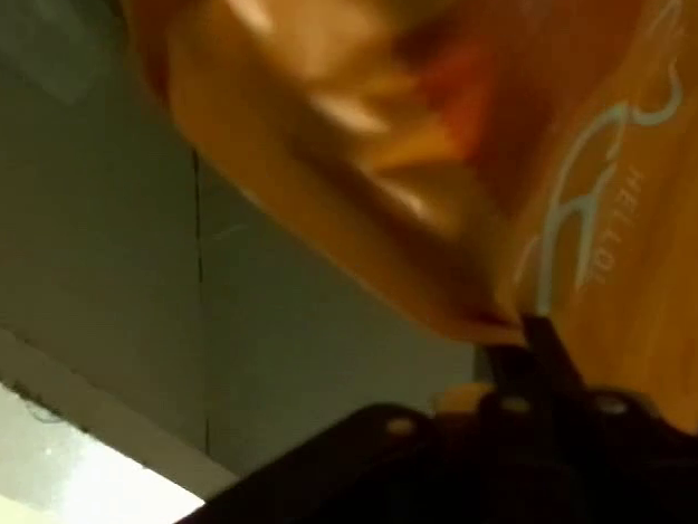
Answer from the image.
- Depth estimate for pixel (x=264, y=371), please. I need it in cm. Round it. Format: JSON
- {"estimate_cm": 37}
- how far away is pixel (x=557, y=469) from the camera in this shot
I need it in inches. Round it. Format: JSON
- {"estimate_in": 4}
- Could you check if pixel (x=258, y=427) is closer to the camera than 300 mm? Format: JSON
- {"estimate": false}
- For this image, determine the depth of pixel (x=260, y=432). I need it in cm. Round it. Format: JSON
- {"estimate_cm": 35}
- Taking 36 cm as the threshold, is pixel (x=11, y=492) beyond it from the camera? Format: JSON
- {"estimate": false}
